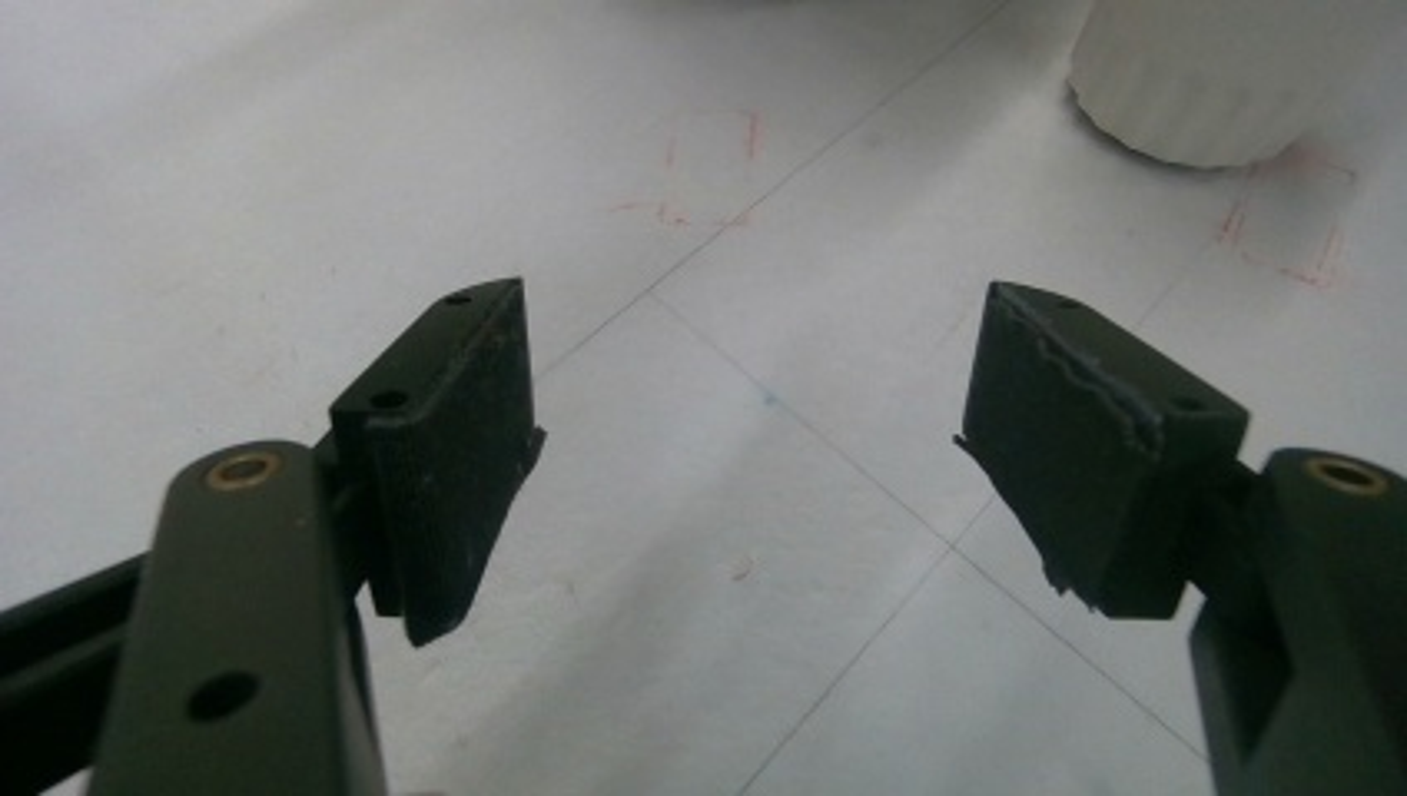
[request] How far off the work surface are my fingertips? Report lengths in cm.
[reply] about 5.3 cm
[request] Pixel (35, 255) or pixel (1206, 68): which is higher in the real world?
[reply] pixel (1206, 68)
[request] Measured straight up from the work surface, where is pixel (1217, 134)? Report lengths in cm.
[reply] about 1.7 cm
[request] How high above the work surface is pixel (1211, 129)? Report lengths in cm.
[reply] about 1.8 cm
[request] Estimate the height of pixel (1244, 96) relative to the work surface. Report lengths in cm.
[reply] about 2.9 cm
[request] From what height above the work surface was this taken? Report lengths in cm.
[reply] about 14.5 cm
